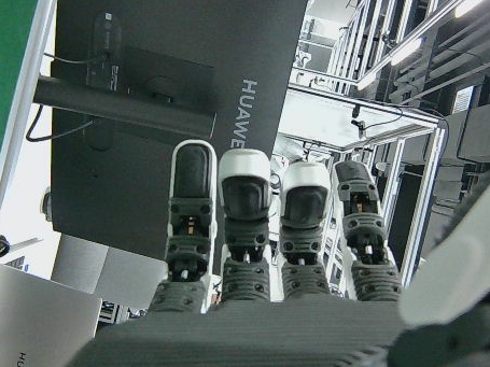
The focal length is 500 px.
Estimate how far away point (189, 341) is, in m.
0.104
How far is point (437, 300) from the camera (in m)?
0.084
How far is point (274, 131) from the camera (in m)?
0.677
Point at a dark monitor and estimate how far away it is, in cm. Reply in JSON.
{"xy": [181, 6], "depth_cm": 63.0}
